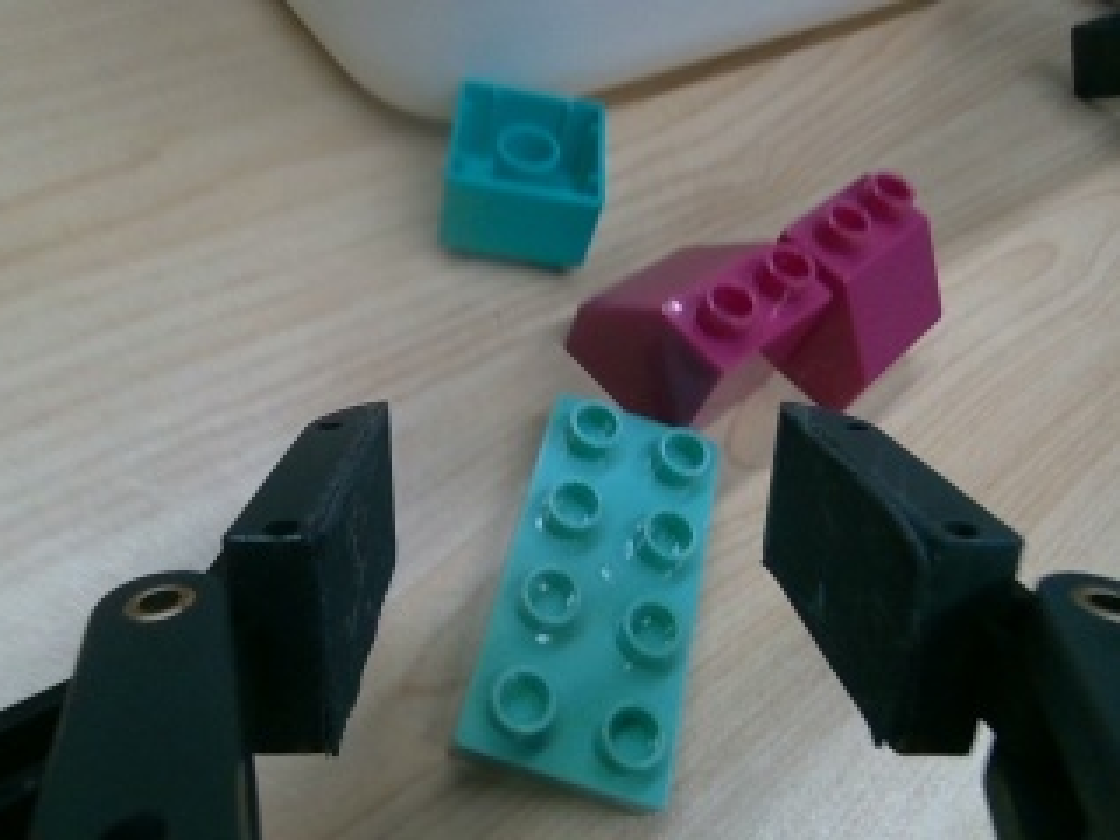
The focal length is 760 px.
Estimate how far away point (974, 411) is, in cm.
16.7
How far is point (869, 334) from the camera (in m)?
0.146
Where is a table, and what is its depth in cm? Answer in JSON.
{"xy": [29, 264], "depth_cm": 14.7}
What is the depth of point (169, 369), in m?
0.140
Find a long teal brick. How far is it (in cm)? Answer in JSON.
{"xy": [596, 607], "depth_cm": 11.9}
